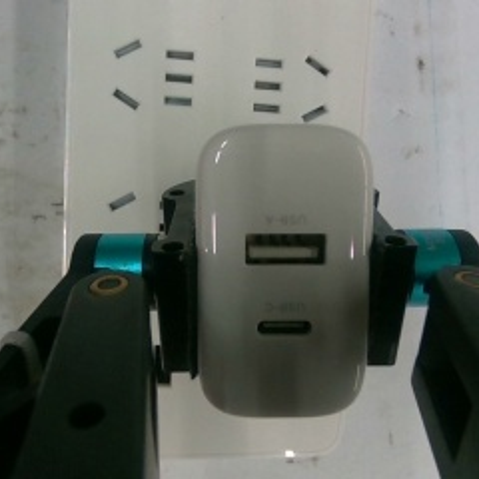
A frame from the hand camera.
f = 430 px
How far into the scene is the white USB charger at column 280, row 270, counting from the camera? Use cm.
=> ~8.0cm
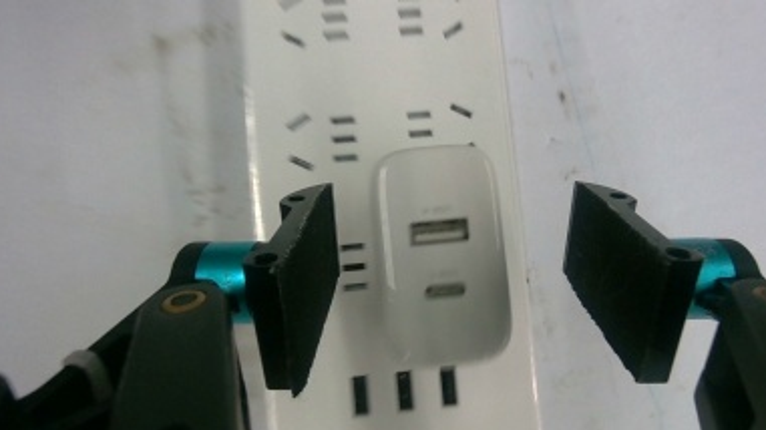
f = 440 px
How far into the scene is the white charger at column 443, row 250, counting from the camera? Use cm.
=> ~13.8cm
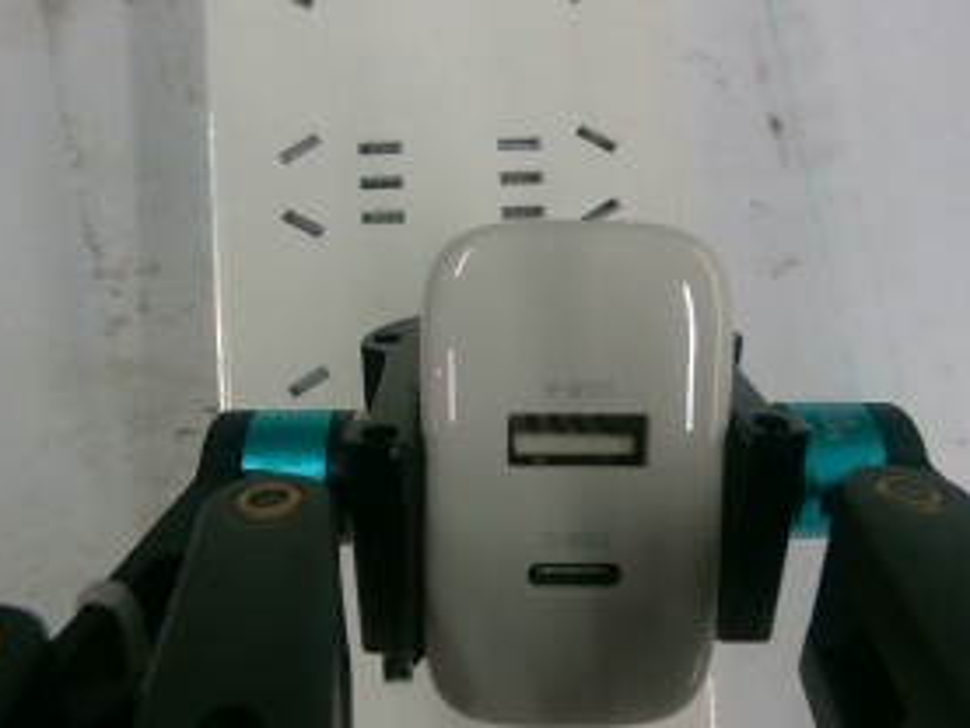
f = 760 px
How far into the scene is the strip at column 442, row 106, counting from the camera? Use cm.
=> ~13.7cm
